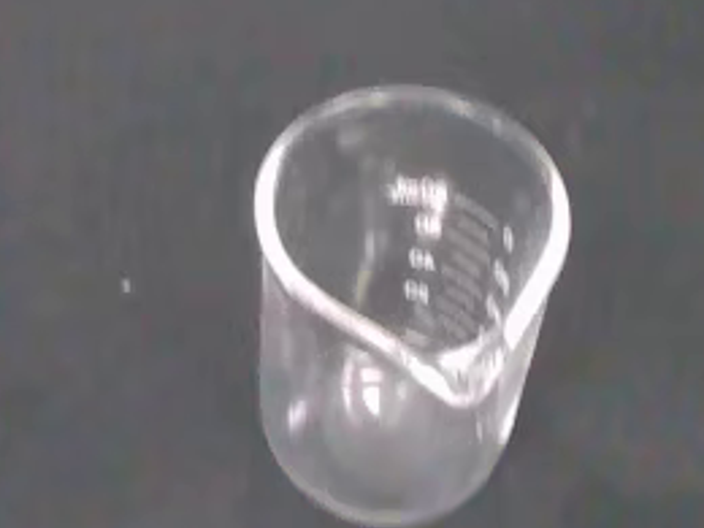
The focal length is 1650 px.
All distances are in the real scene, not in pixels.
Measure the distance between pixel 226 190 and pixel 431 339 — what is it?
0.202ft

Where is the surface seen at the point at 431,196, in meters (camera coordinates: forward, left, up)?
(0.321, -0.015, 0.013)

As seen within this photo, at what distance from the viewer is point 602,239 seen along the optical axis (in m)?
0.379

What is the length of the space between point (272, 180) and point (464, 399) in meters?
0.049

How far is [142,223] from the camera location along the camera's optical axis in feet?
1.221

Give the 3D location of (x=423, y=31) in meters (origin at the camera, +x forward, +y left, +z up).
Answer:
(0.411, -0.018, 0.058)

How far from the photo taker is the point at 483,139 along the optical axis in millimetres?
307

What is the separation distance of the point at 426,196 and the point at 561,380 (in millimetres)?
60

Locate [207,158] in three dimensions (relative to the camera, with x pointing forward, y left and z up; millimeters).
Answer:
(384, 34, 25)

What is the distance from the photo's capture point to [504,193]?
30.9 centimetres

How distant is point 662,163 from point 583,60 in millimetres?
34

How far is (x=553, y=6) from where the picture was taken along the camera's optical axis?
419 millimetres

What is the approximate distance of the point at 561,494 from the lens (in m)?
0.342

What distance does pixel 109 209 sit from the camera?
14.73 inches

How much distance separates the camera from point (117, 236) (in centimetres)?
37.0

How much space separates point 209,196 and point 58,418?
6.6 cm

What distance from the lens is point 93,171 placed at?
38.0 centimetres
